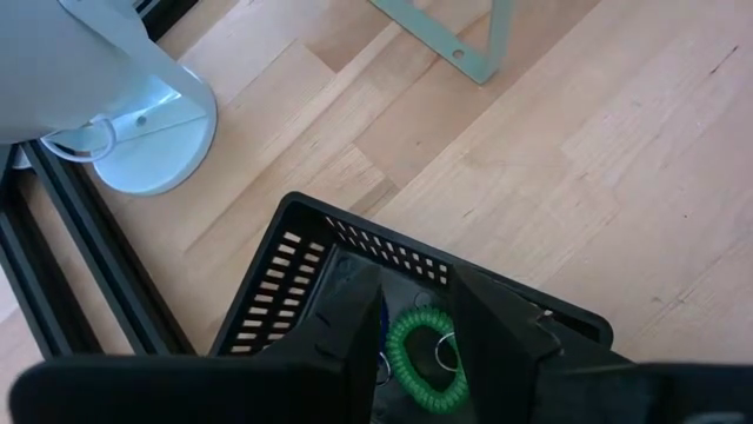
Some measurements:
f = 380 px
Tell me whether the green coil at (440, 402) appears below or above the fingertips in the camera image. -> Below.
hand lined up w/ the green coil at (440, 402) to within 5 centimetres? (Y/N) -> N.
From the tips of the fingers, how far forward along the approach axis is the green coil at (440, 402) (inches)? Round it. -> 2
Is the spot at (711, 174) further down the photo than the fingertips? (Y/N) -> N.
